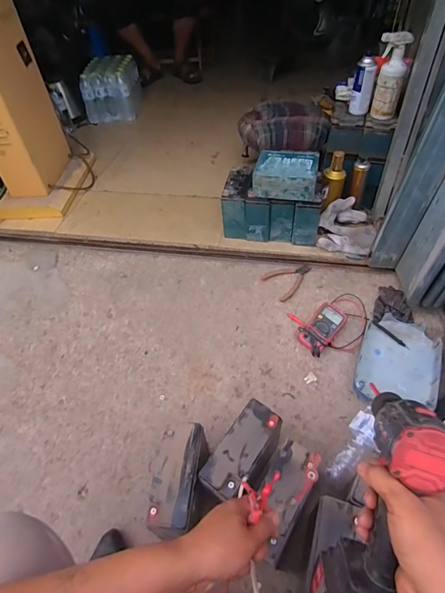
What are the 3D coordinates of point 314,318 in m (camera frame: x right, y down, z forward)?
(0.245, 0.059, 0.947)

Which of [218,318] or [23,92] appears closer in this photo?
[218,318]

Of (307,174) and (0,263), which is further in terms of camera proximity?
(0,263)

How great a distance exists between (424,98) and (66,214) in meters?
1.191

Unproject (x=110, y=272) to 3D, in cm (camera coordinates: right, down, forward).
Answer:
(-36.1, -7.7, 116.2)

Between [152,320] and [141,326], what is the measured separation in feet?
0.115

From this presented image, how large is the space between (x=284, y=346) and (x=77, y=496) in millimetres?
595

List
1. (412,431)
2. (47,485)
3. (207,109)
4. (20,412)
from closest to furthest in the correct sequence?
(412,431) → (47,485) → (20,412) → (207,109)

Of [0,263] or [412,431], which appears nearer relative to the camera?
[412,431]

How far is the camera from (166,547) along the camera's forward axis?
343mm

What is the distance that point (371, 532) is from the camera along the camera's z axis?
34.3 cm

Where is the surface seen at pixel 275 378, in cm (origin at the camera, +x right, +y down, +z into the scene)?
(13.6, 20.9, 91.9)

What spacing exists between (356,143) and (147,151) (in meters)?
0.963

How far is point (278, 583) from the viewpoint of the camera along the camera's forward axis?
0.665m

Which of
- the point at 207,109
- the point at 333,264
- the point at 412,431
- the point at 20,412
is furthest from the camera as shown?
the point at 207,109

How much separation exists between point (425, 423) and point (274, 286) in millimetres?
768

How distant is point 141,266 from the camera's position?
3.801 ft

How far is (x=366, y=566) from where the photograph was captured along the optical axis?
337 mm

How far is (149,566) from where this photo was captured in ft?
1.083

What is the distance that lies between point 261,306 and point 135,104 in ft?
5.239

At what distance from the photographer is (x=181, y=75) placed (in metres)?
2.305

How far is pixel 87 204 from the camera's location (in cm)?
138.8

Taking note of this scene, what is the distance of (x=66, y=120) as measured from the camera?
1818mm
